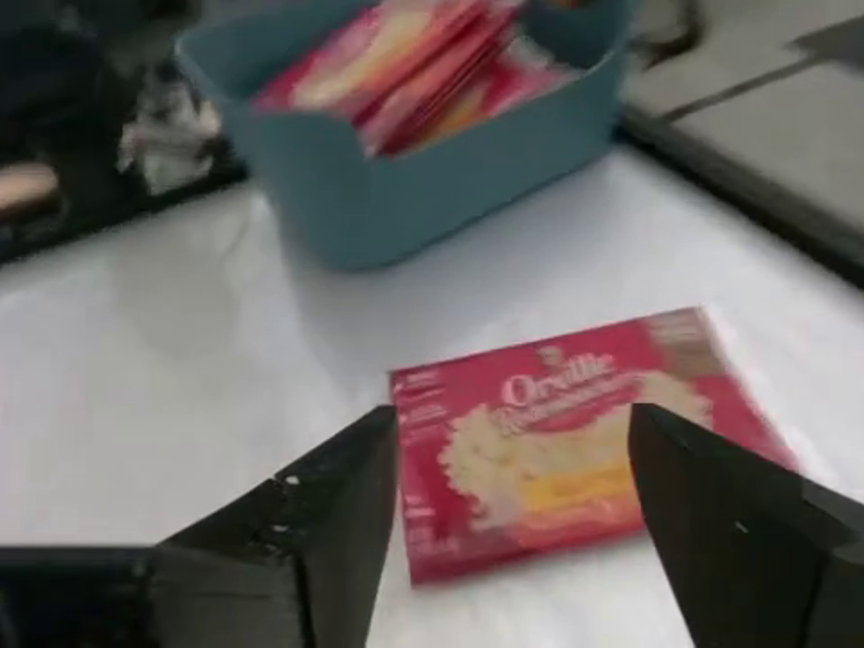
Is the red snack packet near (x=515, y=476) less than 20 cm from where the fingers end? Answer yes or no.
Yes.
How much does the wrist need to advance for the fingertips to be even with the teal basket near (x=368, y=207)?
22.7 cm.
Say whether the arm needs to shift left or right to align with the teal basket near (x=368, y=207).
Left.
